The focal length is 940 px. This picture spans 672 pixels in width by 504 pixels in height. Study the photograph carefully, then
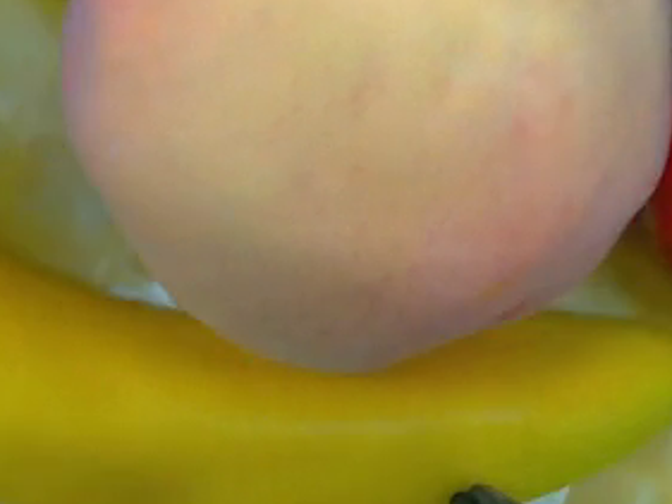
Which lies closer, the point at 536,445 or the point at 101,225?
the point at 536,445

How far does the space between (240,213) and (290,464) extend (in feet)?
0.133

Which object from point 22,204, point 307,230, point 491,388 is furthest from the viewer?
point 22,204

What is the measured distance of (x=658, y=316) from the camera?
7.19 inches

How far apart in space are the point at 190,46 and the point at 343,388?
54 millimetres

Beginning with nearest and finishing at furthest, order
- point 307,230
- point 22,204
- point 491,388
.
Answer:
point 307,230
point 491,388
point 22,204

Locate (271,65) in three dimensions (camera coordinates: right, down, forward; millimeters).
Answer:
(-8, -22, 116)

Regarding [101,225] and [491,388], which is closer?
[491,388]

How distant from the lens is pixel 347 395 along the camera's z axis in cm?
14.1

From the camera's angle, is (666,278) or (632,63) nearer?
(632,63)

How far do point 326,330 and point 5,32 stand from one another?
90 mm

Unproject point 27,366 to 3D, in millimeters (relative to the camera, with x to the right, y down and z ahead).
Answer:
(-43, 16, 127)

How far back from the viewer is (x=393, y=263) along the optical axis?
12.4 cm

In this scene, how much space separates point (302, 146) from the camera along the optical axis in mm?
118

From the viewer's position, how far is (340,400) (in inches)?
5.52

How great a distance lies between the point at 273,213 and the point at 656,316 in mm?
92

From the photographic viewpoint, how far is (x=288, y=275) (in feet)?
0.412

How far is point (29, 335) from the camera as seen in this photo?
0.129 meters

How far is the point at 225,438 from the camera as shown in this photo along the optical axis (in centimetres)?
13.5

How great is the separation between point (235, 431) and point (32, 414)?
2.9 cm

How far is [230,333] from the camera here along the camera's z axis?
13.8 cm

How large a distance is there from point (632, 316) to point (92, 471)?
4.12 inches

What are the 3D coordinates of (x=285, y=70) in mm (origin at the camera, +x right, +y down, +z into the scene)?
(-6, -21, 116)
